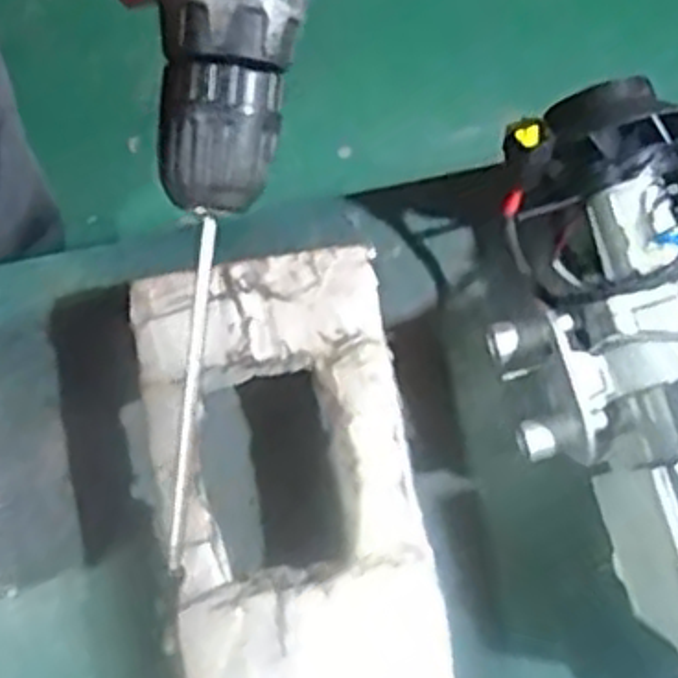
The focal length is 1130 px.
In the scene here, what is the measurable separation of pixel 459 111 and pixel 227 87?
1239 millimetres

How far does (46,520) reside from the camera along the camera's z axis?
676mm

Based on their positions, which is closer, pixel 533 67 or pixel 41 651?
pixel 41 651

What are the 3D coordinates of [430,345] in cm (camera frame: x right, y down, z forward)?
(5.8, 0.4, 71.5)

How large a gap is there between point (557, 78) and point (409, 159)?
23.4 cm

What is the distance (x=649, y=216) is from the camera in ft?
2.092

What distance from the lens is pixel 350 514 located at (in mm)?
632

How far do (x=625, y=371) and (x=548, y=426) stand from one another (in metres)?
0.053

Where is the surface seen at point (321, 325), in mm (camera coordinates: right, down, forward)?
(-10, -8, 644)

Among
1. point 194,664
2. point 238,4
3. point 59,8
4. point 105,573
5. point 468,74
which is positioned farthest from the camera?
point 468,74

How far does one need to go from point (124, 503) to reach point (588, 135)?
34.3cm

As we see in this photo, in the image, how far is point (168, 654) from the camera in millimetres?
661

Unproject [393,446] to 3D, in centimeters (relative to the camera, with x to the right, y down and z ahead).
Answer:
(3.0, 6.0, 63.6)

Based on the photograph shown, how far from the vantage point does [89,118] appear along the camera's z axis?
4.666 ft

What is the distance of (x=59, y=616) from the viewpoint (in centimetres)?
66.7

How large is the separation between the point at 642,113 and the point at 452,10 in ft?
3.349

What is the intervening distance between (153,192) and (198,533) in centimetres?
86.2

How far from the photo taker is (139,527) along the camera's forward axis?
2.203 feet

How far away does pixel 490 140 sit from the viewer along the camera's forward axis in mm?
1530

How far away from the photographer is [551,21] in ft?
5.191

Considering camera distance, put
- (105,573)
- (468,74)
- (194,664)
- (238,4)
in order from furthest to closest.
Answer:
(468,74) → (105,573) → (194,664) → (238,4)

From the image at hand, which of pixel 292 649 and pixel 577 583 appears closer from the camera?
pixel 292 649

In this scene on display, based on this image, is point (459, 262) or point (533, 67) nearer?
point (459, 262)
